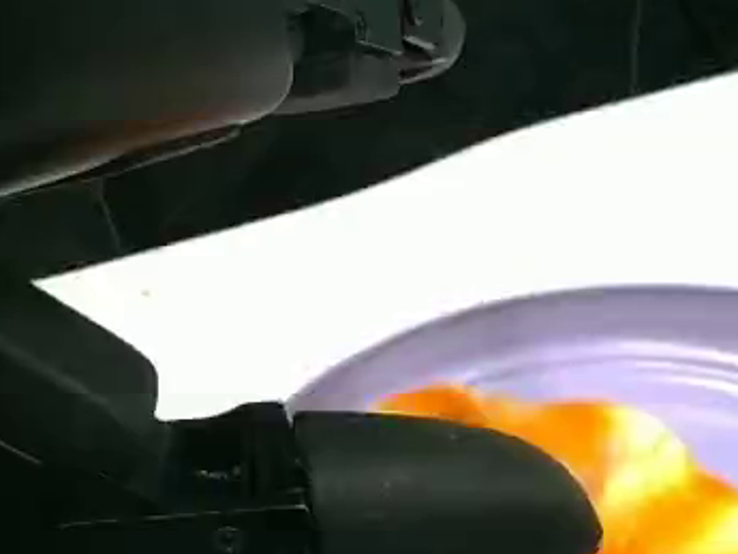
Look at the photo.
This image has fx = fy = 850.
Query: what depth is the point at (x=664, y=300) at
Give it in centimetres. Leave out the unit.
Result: 27
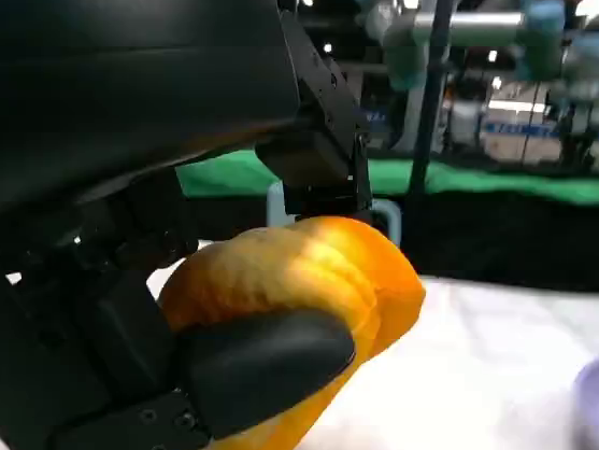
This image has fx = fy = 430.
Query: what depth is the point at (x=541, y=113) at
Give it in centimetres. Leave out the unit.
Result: 110
